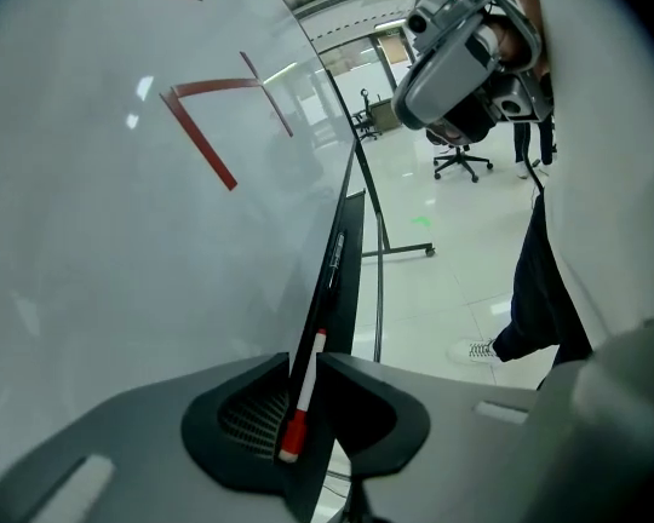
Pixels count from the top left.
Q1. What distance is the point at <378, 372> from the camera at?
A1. 3.0 in

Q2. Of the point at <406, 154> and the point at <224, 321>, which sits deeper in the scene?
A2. the point at <406, 154>

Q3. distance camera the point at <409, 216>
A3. 59.2 in

